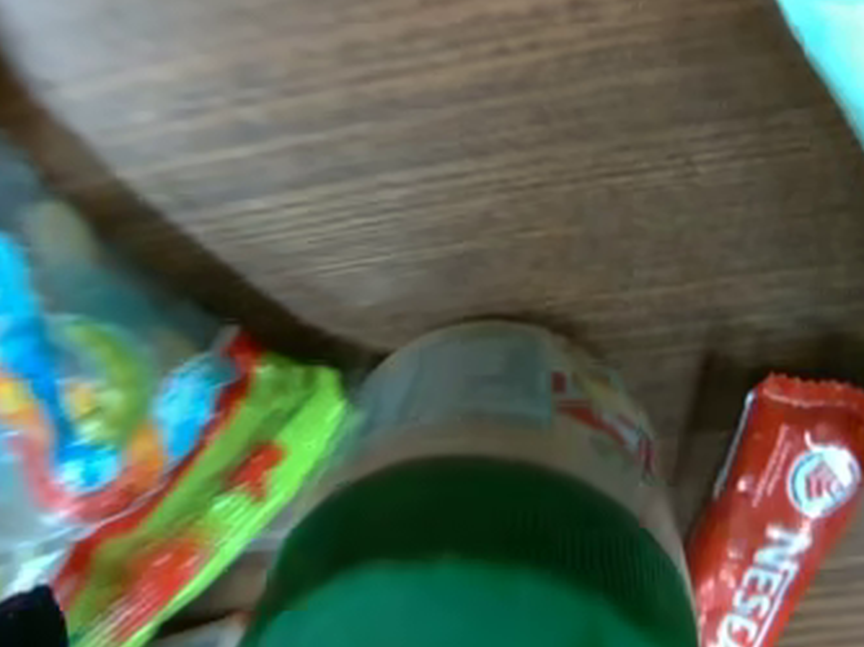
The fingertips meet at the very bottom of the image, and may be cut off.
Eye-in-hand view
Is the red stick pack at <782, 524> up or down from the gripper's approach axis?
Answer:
down
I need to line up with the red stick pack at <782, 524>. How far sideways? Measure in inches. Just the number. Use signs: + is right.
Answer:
+2.5
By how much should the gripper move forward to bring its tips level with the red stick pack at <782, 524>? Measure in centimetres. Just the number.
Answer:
6.7
